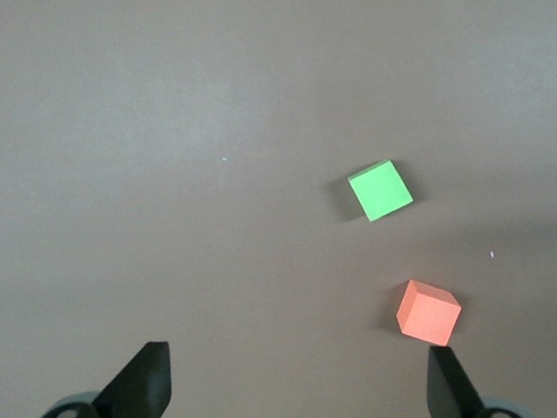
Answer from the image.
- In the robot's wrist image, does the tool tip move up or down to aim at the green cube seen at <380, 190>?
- Shift up.
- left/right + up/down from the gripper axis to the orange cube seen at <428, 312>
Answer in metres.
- Go 0.143 m to the right and 0.119 m down.
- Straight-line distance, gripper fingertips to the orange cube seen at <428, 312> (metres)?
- Close to 0.446 m.
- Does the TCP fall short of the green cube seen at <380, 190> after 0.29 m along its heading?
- yes
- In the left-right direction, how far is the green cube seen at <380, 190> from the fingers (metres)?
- Around 0.077 m to the right.
